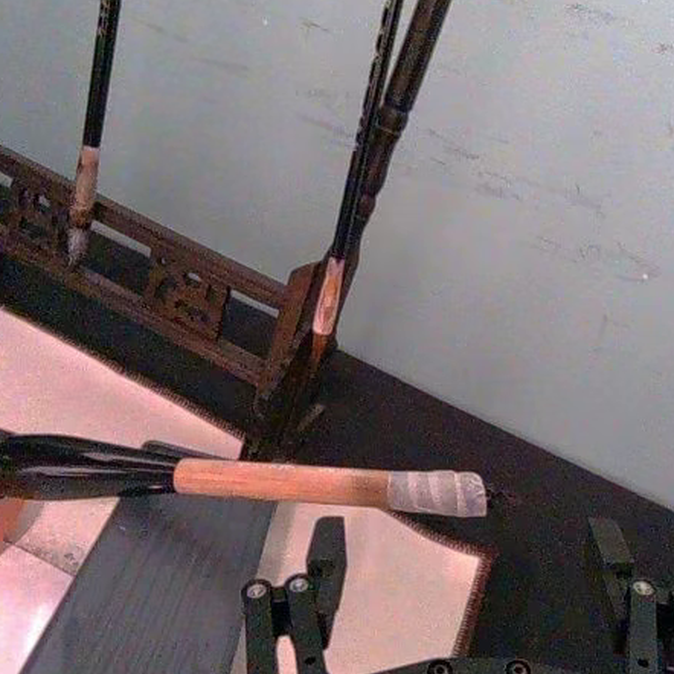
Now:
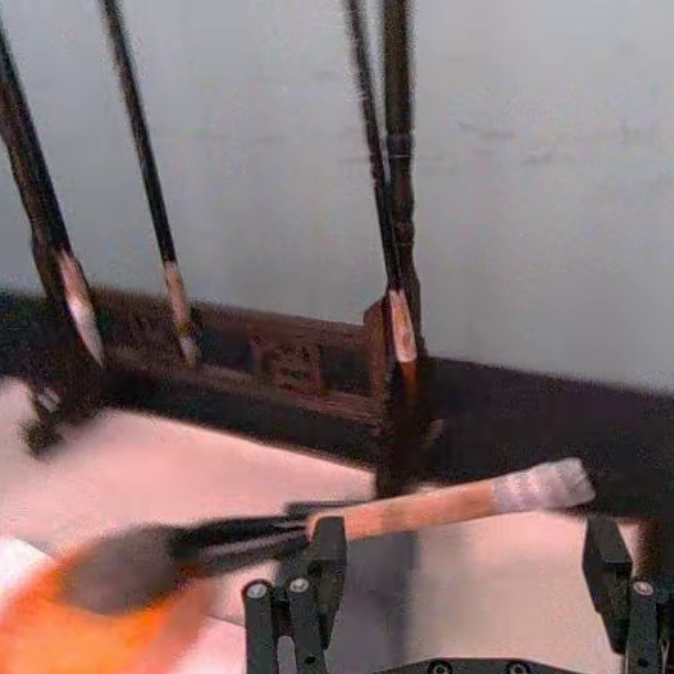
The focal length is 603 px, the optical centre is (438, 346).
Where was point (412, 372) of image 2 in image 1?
[320, 347]
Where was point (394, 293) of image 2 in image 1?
[333, 261]
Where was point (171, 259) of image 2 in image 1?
[93, 144]
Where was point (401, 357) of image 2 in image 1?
[316, 328]
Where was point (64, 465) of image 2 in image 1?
out of view
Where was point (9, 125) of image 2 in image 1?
out of view
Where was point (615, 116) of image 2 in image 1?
[572, 177]
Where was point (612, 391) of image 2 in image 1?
[483, 425]
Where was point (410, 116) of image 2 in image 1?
[414, 98]
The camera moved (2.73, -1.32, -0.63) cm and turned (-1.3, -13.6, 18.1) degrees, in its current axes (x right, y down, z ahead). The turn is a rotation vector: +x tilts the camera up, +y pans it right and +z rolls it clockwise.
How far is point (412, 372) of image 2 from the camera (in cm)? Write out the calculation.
In image 1: (320, 347)
Lens distortion: small
With the camera's turn undone = (320, 347) rotated by (1.3, 13.6, -18.1) degrees = (466, 347)
Disparity in x = 466 - 412 = 54 px
Pixels from centre = 466 - 438 = 28 px
Depth = (focal length * move right - pixels from centre * move ahead) / disparity = (603 * 2.73 - 28 * (-0.63)) / 54 = (1646.19 - (-17.64)) / 54 = 1663.83 / 54 = 30.8 cm
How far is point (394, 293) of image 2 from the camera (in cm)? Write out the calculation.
In image 1: (333, 261)
Lens distortion: small
With the camera's turn undone = (333, 261) rotated by (1.3, 13.6, -18.1) degrees = (452, 263)
Disparity in x = 452 - 394 = 58 px
Pixels from centre = 452 - 438 = 14 px
Depth = (focal length * move right - pixels from centre * move ahead) / disparity = (603 * 2.73 - 14 * (-0.63)) / 58 = (1646.19 - (-8.82)) / 58 = 1655.01 / 58 = 28.5 cm
